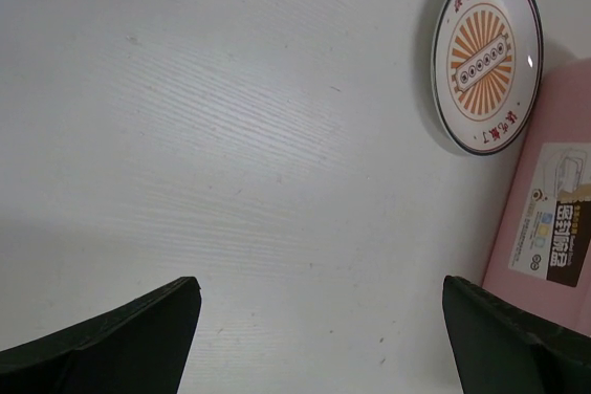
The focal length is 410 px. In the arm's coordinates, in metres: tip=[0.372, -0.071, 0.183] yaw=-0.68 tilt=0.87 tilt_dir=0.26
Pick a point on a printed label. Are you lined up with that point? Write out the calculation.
Printed label: at (569, 181)
Where the gripper would land if it went straight down: (187, 220)
Error right in the image ≈ 0.376 m
Error up in the image ≈ 0.012 m
Image right, in the arm's axes = (cos(yaw), sin(yaw)) = (cos(-0.68), sin(-0.68)) = (0.778, -0.629)
Image up, in the arm's axes = (-sin(yaw), cos(yaw)) = (0.629, 0.778)
Move = error right × image right + error up × image up = 0.376 × (0.778, -0.629) + 0.012 × (0.629, 0.778) = (0.300, -0.227) m
New position = tip + move = (0.372, -0.071) + (0.300, -0.227) = (0.672, -0.298) m
Distance to move = √(0.300² + (-0.227)²) = 0.376 m
Lined up (within 0.02 m)? 0.376 ≥ 0.02, so no
